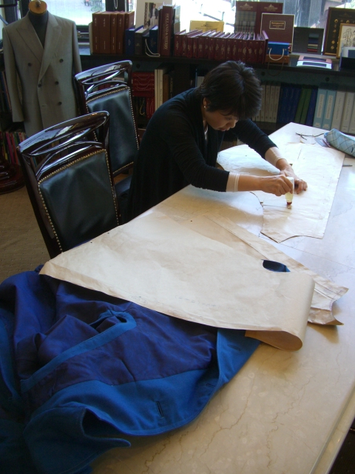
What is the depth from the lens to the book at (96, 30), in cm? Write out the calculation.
Edges: (95, 12), (95, 53)
True span across the line of sight ~ 27.6 cm
Span in the image = 53 - 12 = 41 px
Focal length ~ 520 px
Distance from the camera = focal length * true span / span in the image = 520 * 27.6 / 41 = 350.0 cm
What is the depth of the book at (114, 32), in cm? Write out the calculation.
Edges: (114, 12), (112, 53)
True span across the line of sight ~ 27.9 cm
Span in the image = sqrt((114 - 112)**2 + (53 - 12)**2) = 41 px
Distance from the camera = focal length * true span / span in the image = 520 * 27.9 / 41 = 353.9 cm
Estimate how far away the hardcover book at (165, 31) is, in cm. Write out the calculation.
Edges: (166, 5), (166, 56)
True span across the line of sight ~ 34.0 cm
Span in the image = 56 - 5 = 51 px
Distance from the camera = focal length * true span / span in the image = 520 * 34.0 / 51 = 346.7 cm
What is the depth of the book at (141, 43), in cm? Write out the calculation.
Edges: (142, 27), (136, 55)
True span across the line of sight ~ 19.3 cm
Span in the image = sqrt((142 - 136)**2 + (55 - 27)**2) = 29 px
Distance from the camera = focal length * true span / span in the image = 520 * 19.3 / 29 = 346.1 cm
